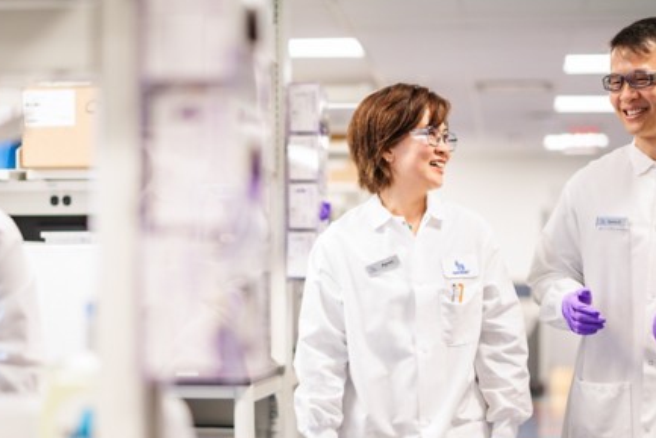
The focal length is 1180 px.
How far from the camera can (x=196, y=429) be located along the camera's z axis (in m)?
3.68

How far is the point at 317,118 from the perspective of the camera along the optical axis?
13.5 feet

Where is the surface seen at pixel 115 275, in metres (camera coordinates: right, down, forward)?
(-0.24, 0.06, 1.34)

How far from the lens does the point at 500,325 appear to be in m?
2.84

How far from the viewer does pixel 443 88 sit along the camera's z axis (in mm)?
10565

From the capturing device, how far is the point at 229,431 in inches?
144

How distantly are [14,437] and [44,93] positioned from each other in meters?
2.17

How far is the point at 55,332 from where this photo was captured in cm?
322

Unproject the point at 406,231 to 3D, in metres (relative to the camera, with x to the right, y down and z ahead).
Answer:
(0.19, 0.03, 2.83)

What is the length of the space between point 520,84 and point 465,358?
7.84m

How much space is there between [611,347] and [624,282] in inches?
6.5

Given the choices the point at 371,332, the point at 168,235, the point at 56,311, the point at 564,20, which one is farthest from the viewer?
the point at 564,20

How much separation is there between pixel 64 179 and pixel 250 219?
213 cm

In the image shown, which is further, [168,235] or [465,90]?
[465,90]

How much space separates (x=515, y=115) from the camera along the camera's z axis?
12225mm

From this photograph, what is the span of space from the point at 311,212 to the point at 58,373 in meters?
2.60

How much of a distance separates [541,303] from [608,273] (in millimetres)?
202

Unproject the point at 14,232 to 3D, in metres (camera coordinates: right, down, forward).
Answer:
(-0.67, 0.03, 2.49)

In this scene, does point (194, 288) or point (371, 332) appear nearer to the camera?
point (194, 288)

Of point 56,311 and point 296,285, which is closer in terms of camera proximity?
point 56,311

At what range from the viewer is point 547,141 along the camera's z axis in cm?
1423

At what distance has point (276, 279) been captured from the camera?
12.7ft

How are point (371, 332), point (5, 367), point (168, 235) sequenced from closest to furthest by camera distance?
point (168, 235) < point (5, 367) < point (371, 332)
